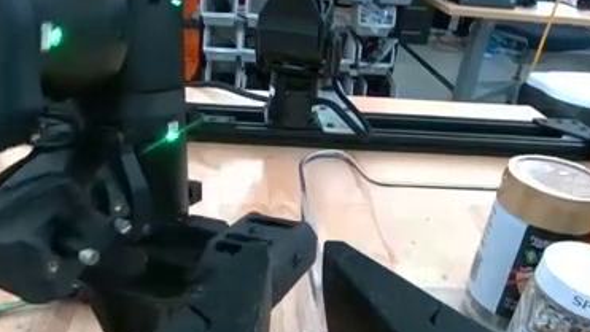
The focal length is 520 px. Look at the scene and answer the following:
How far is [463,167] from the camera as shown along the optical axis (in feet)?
1.954

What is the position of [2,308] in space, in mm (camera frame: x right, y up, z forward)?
(-195, -95, 322)

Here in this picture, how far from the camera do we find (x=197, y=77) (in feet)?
7.864

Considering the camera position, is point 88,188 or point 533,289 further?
point 533,289

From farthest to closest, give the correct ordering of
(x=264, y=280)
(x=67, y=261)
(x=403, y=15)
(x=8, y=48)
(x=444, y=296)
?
(x=403, y=15), (x=444, y=296), (x=67, y=261), (x=8, y=48), (x=264, y=280)

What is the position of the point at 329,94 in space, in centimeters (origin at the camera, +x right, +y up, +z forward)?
(4.2, 9.0, 65.6)

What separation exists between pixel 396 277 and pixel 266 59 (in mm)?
494

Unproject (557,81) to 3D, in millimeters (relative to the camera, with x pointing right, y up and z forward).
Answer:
(871, 282, 1811)

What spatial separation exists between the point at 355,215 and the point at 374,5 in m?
1.737

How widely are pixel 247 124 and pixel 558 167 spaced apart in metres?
0.341

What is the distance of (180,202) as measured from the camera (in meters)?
0.232

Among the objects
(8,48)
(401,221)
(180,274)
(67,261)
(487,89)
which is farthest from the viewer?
(487,89)

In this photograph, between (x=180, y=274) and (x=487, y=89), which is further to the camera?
(x=487, y=89)

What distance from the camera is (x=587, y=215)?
1.025 ft

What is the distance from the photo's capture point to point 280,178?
526 mm

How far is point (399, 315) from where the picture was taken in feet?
0.237

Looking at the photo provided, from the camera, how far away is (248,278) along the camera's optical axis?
0.276 feet

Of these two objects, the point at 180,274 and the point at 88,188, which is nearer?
the point at 88,188

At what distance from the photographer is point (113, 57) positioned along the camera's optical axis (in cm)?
17.4

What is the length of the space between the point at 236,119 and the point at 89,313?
32.0 centimetres

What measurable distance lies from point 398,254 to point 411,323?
0.376 meters

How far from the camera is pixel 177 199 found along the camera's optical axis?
0.230 meters

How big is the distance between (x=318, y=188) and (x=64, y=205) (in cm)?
35.9
